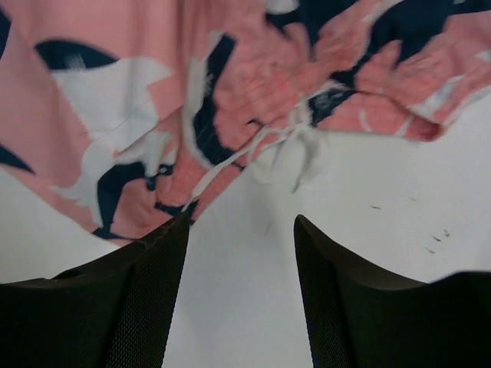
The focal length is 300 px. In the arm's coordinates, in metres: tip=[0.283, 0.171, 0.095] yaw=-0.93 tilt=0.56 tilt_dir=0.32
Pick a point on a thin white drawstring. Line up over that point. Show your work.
Thin white drawstring: at (253, 149)
Spot straight below the gripper: (224, 171)
Gap right in the picture ≈ 0.021 m
Gap up in the picture ≈ 0.017 m
Picture right, in the arm's axes = (cos(yaw), sin(yaw)) = (cos(-0.93), sin(-0.93)) = (0.598, -0.802)
Picture up, in the arm's axes = (-sin(yaw), cos(yaw)) = (0.802, 0.598)
Move = gap right * picture right + gap up * picture up = 0.021 * (0.598, -0.802) + 0.017 * (0.802, 0.598) = (0.026, -0.007) m
New position = tip + move = (0.283, 0.171) + (0.026, -0.007) = (0.309, 0.164) m
Length of the move = sqrt(0.026^2 + (-0.007)^2) = 0.027 m
Already lined up (within 0.02 m)? 0.027 >= 0.02, so no
